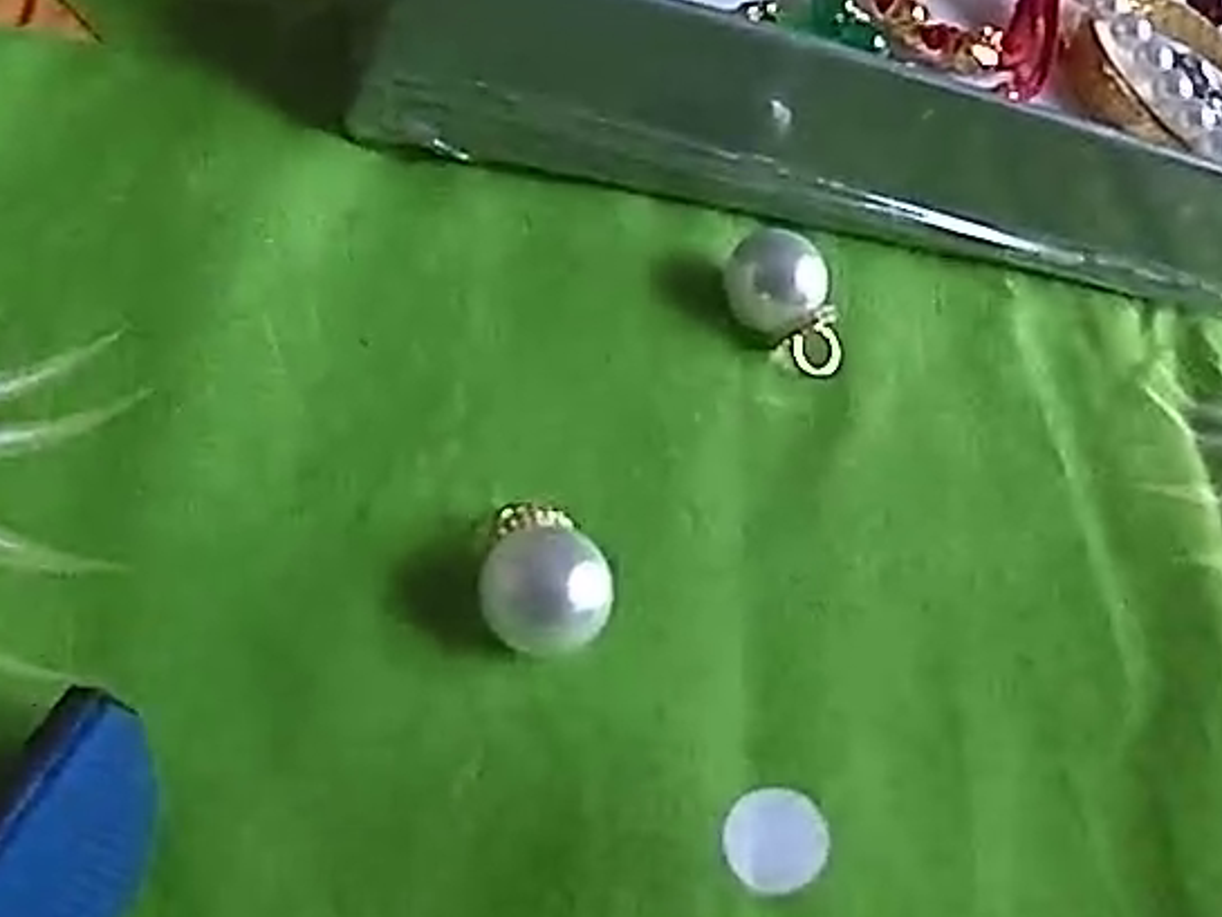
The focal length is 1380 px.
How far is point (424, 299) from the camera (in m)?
0.166
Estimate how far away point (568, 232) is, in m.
0.182
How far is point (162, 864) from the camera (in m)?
0.111
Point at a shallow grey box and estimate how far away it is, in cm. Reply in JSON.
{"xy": [541, 41], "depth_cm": 16.7}
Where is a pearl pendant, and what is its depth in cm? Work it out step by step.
Location: (541, 588)
Opposite edges: (524, 653), (569, 519)
Span in pixels = sqrt((569 - 524)^2 + (653 - 519)^2) = 141 px
True span ≈ 1.4 cm
Depth = focal length * true span / span in pixels = 1380 * 1.4 / 141 = 13.7 cm
